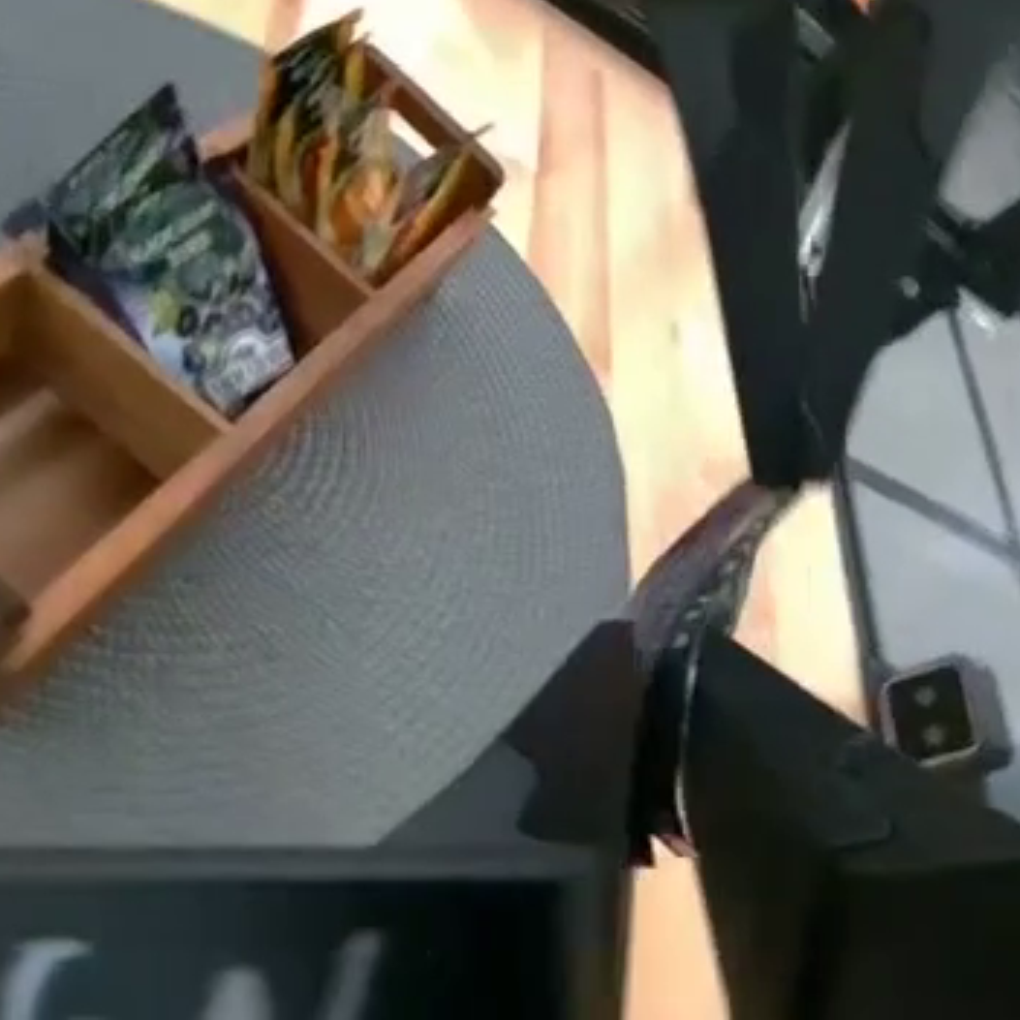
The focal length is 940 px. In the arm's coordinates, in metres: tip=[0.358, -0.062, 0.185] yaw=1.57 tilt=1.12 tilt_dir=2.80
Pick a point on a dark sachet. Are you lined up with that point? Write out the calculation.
Dark sachet: pixel (690, 591)
Where the gripper would land, going straight down: (190, 971)
Offset right in the picture ≈ -0.002 m
Offset up in the picture ≈ 0.005 m
Picture right, in the arm's axes = (cos(yaw), sin(yaw)) = (cos(1.57), sin(1.57)) = (0.001, 1.000)
Picture up, in the arm's axes = (-sin(yaw), cos(yaw)) = (-1.000, 0.001)
Move = offset right · picture right + offset up · picture up = -0.002 · (0.001, 1.000) + 0.005 · (-1.000, 0.001) = (-0.005, -0.002) m
Target = tip + move = (0.358, -0.062) + (-0.005, -0.002) = (0.353, -0.064) m
Distance to move = √((-0.005)² + (-0.002)²) = 0.005 m
Lined up (within 0.02 m)? 0.005 < 0.02, so yes
